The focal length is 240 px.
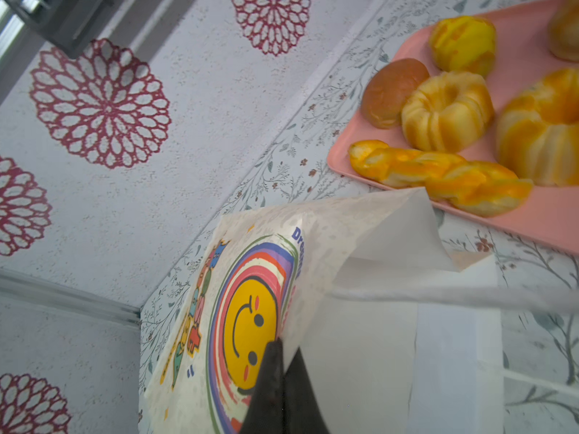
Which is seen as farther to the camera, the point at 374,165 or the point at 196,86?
the point at 196,86

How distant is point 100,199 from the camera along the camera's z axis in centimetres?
48.8

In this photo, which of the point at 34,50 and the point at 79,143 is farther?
the point at 79,143

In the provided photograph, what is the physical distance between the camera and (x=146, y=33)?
41.5cm

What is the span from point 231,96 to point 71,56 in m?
0.27

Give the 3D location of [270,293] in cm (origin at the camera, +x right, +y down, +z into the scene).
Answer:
(-0.8, 3.0, 10.4)

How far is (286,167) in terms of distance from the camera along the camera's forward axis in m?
0.48

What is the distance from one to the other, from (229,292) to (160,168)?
0.48 meters

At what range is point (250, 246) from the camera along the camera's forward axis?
0.13 m

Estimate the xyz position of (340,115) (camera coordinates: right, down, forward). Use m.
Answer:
(0.093, -0.177, 0.455)

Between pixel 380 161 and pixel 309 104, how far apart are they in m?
0.29

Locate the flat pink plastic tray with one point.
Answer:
(575, 218)

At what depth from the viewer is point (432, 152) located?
0.900ft

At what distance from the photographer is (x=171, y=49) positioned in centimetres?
44.1

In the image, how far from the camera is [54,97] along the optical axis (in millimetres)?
394

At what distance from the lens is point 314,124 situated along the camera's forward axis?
19.45 inches

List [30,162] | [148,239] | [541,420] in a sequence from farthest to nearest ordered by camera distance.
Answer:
[148,239] → [30,162] → [541,420]

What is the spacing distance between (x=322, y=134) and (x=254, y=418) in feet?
1.47
